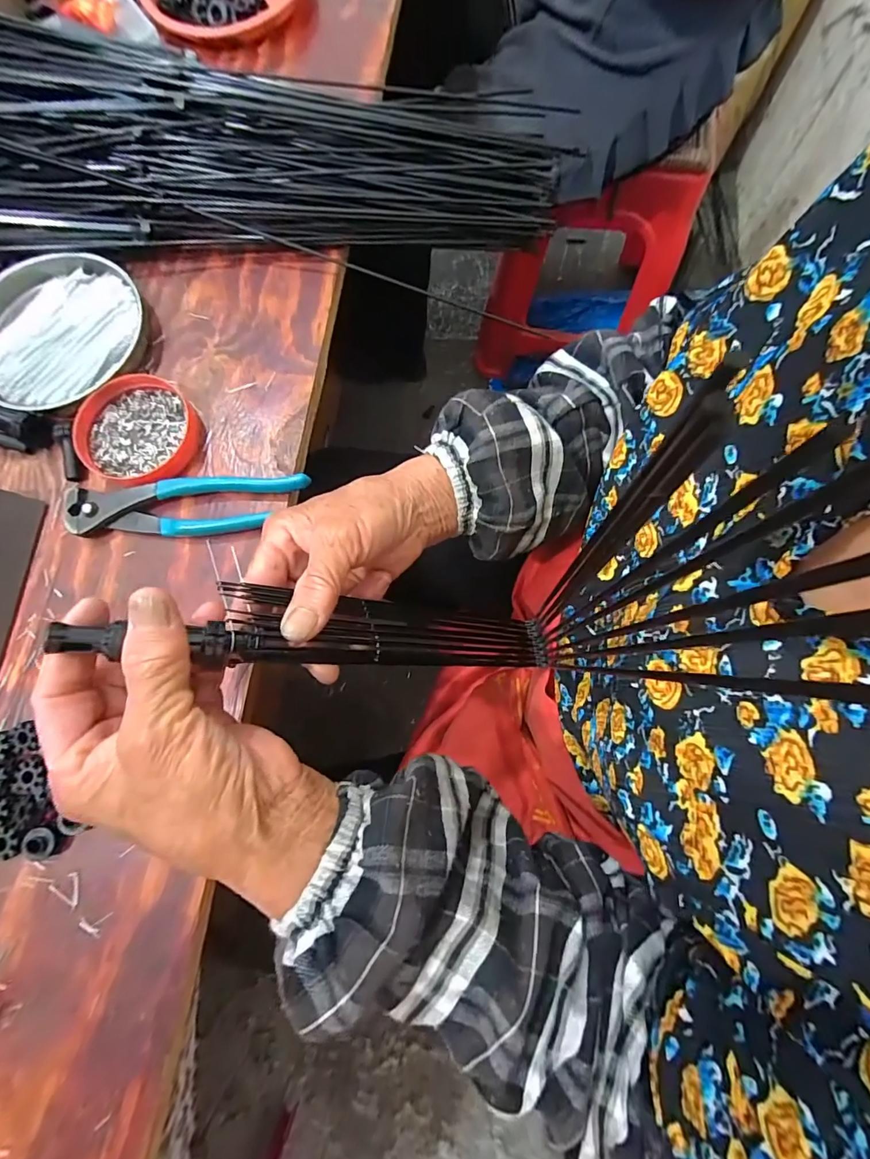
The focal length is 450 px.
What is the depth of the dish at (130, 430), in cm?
32.2
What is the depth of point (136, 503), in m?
0.304
